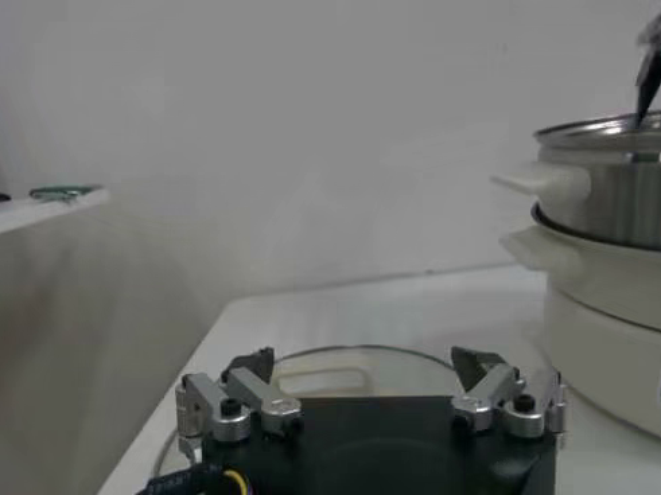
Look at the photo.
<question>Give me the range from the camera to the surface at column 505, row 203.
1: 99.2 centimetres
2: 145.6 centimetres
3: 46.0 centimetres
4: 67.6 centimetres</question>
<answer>4</answer>
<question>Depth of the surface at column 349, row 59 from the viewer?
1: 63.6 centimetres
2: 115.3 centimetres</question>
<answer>1</answer>
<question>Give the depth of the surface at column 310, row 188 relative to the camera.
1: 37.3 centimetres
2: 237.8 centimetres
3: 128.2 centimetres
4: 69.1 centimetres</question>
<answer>4</answer>
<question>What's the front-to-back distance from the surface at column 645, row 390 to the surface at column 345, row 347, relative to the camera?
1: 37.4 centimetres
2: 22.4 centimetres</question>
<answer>2</answer>
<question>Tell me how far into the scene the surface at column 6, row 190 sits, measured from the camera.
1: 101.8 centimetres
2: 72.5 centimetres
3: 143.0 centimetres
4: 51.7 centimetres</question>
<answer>2</answer>
